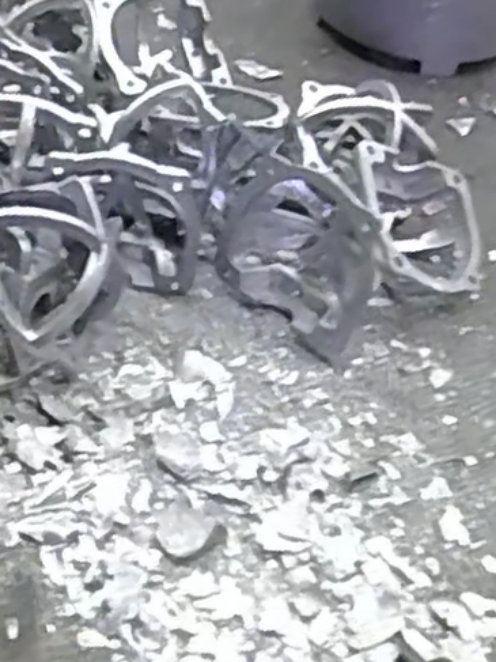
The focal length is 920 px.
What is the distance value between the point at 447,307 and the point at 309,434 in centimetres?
12.6

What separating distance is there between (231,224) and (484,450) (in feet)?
0.546

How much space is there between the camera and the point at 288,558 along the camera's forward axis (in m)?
0.375

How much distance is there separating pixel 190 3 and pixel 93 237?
0.896 ft

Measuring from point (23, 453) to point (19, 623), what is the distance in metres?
0.076

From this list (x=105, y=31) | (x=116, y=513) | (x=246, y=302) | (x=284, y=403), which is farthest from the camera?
(x=105, y=31)

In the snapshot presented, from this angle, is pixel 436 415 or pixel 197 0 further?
pixel 197 0

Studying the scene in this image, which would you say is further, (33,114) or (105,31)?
(105,31)

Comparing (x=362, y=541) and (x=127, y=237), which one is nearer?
(x=362, y=541)

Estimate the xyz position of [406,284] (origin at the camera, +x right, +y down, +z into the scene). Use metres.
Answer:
(0.085, -0.025, 0.499)

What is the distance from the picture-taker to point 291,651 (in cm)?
34.6

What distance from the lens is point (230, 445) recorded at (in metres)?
0.413

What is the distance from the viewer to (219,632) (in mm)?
348

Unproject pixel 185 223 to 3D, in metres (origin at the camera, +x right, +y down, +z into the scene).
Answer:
(-0.033, -0.057, 0.481)

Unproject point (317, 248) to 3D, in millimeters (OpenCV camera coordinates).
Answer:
(37, -45, 493)

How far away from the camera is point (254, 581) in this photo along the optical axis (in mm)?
366

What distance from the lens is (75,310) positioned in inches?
15.63

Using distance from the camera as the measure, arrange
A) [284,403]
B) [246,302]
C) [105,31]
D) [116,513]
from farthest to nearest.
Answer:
[105,31]
[246,302]
[284,403]
[116,513]

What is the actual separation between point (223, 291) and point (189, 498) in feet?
0.438

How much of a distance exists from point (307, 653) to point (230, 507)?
0.068 meters

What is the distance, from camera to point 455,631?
1.184 ft

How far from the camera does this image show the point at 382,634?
1.167 feet

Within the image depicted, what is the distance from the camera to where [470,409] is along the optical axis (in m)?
0.449
